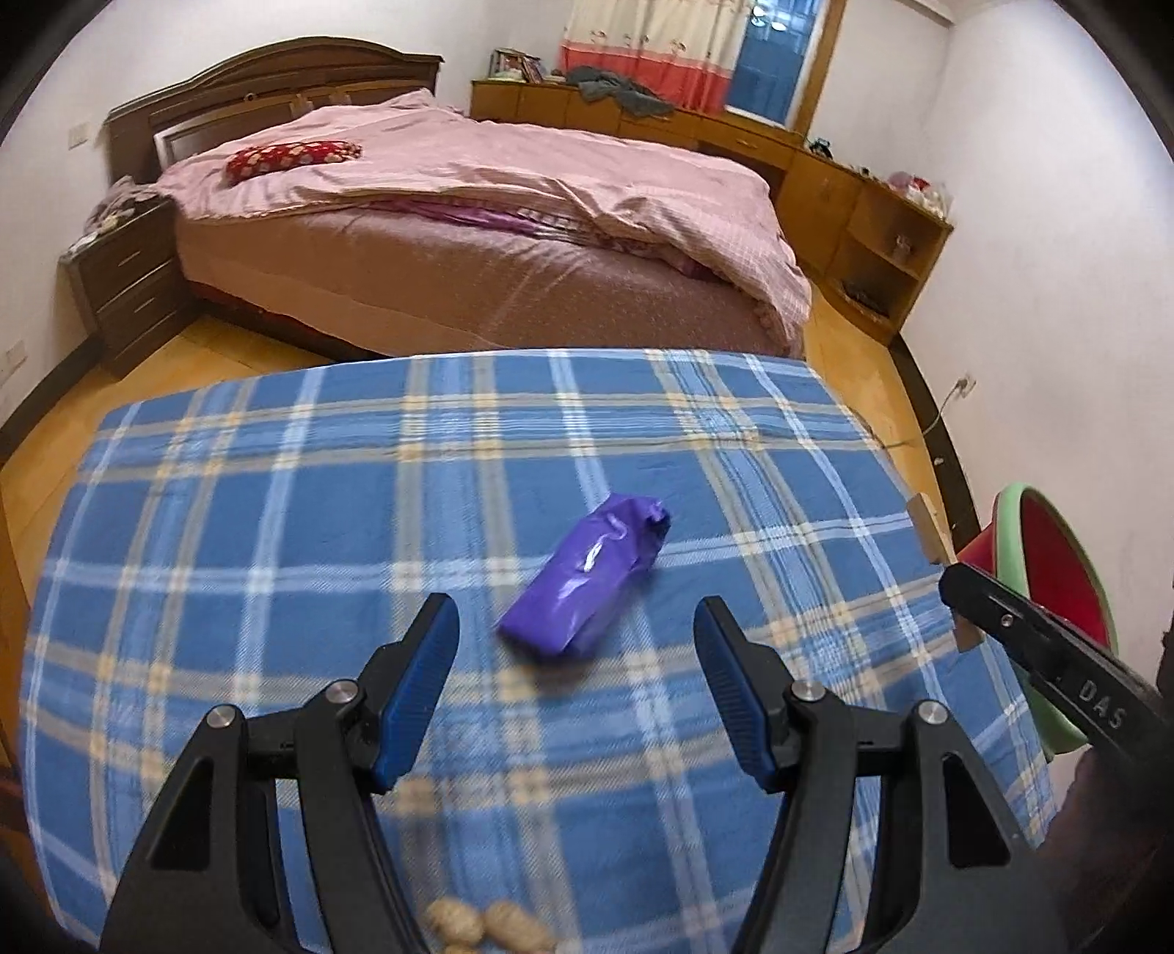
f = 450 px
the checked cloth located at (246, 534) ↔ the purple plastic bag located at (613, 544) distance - 16.1 cm.
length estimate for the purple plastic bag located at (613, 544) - 7.0 cm.
